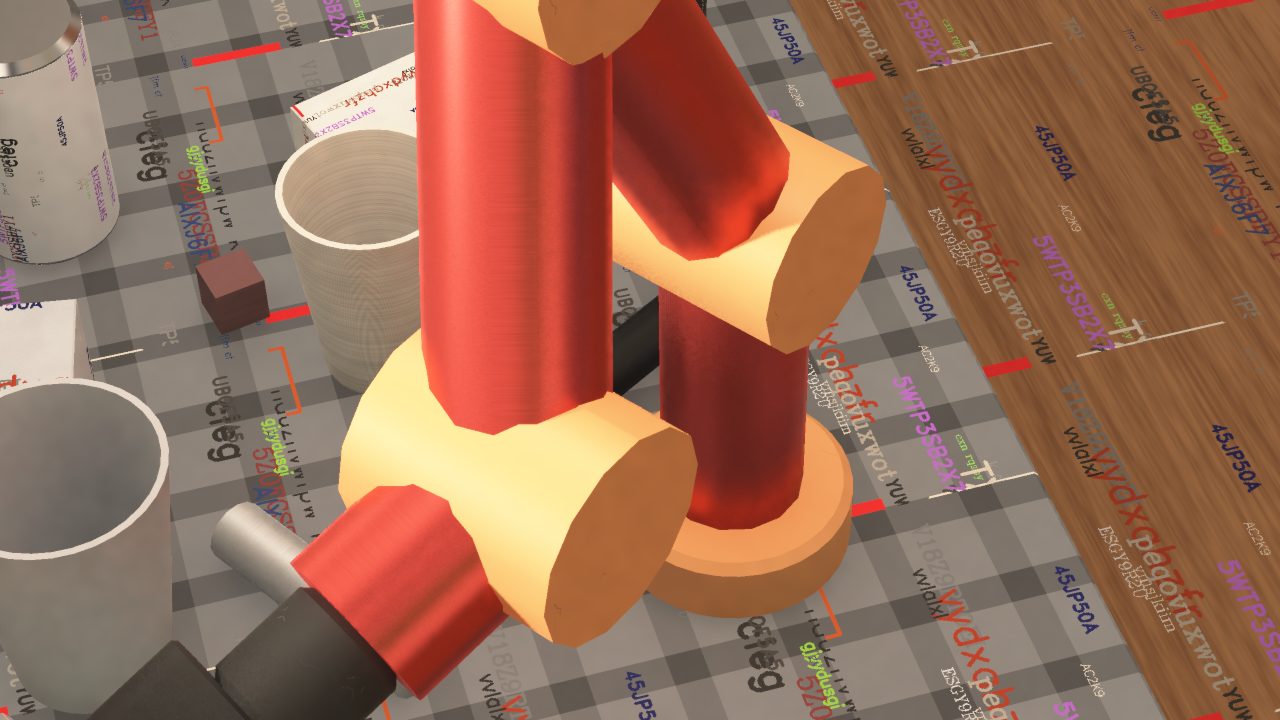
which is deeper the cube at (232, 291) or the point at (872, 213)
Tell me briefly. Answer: The cube at (232, 291) sits farther back.
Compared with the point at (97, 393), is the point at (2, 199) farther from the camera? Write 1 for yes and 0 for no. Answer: 1
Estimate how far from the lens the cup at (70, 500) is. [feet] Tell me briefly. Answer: The depth is 3.7 feet.
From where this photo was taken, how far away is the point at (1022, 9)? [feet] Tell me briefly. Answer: 7.9 feet, roughly.
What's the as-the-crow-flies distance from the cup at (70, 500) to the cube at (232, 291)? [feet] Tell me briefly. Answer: It's about 0.5 feet.
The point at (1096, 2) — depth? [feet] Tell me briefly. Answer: 7.9 feet, roughly.
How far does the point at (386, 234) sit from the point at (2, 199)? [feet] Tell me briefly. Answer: Straight line: 0.6 feet.
